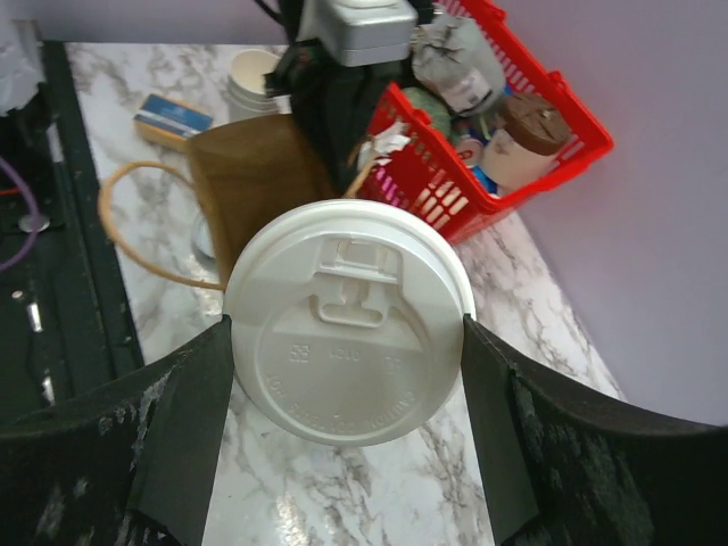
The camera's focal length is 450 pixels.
1. Of pixel (429, 340) and pixel (564, 364), which lies nearer to the camera?
Pixel (429, 340)
2. Which is the more faraway one, pixel (242, 375) or pixel (339, 56)?
Pixel (339, 56)
3. Which of pixel (84, 399) and pixel (178, 336) is at the front, depth-wise?
Pixel (84, 399)
4. Please tell me the depth of pixel (387, 97) as seen from the camera. I need it in millimeters.
About 577 mm
5. Using depth, how far is pixel (387, 97) from pixel (84, 399) (millimeters)?
About 558 mm
